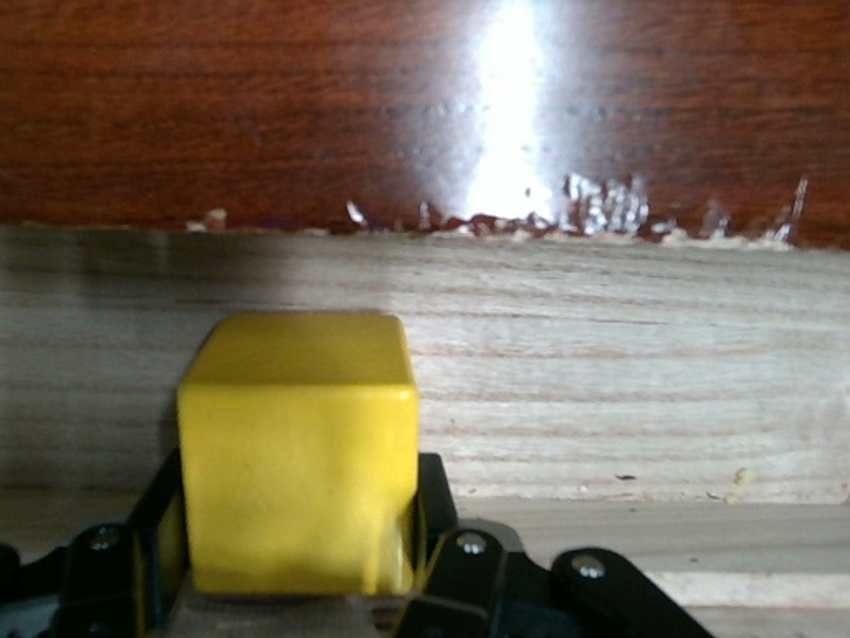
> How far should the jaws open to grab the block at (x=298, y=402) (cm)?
4.9
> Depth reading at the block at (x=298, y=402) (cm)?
13.1
